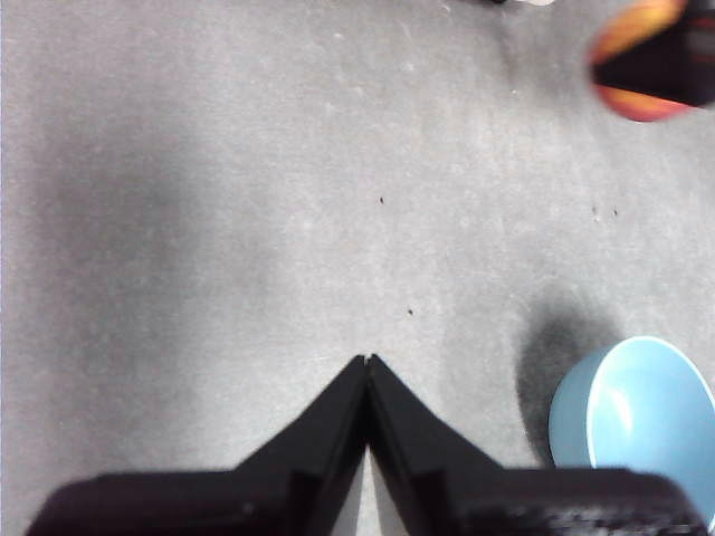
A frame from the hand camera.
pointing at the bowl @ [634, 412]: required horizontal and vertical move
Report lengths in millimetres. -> It needs 185 mm to the right and 147 mm down.
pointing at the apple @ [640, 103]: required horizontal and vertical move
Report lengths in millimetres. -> It needs 159 mm to the right and 57 mm up.
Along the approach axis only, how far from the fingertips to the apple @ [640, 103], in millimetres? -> 207 mm or so.
